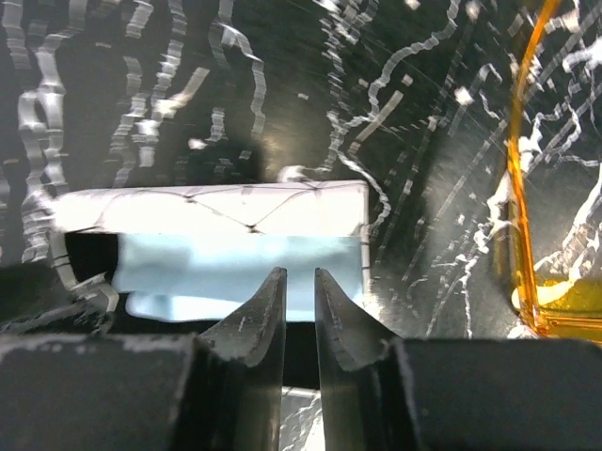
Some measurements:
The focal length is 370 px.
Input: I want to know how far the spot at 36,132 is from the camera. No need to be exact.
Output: Approximately 9 in.
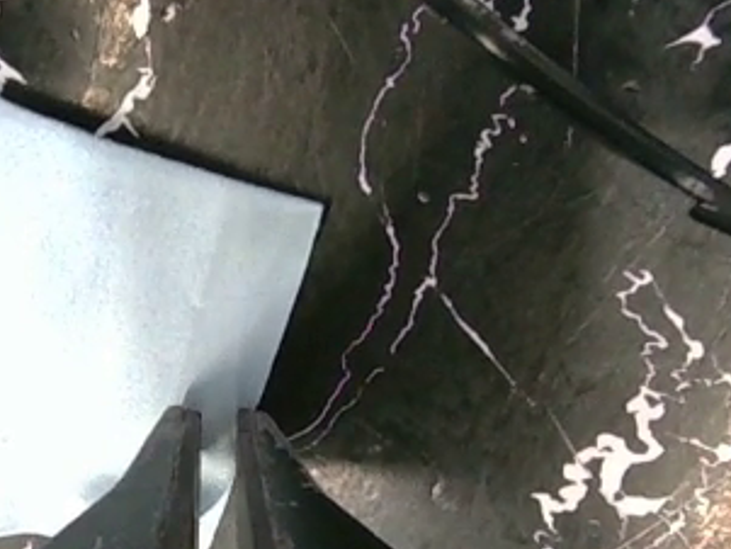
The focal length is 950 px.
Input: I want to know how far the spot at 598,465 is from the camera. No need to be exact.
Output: Approximately 6 in.
